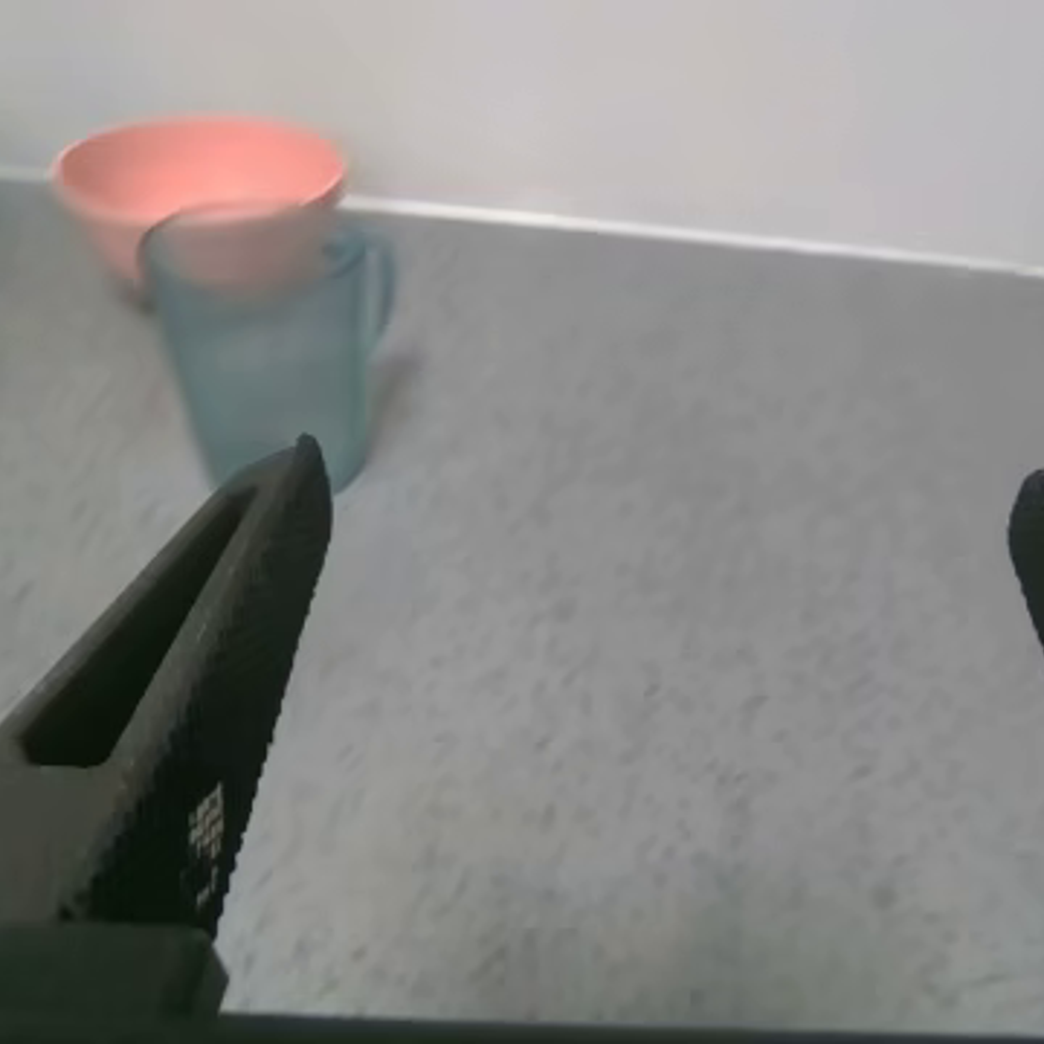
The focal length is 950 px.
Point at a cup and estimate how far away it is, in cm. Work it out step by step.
Position in the image: (271, 308)
Edges: (167, 341), (373, 352)
Apparent size = √((373 − 167)² + (352 − 341)²) = 206 px
True size ≈ 7.9 cm
Distance from the camera = focal length × true size ÷ apparent size = 950 × 7.9 ÷ 206 = 36.4 cm
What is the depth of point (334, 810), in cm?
30.8
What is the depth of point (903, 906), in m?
0.302
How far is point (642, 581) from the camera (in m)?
0.403
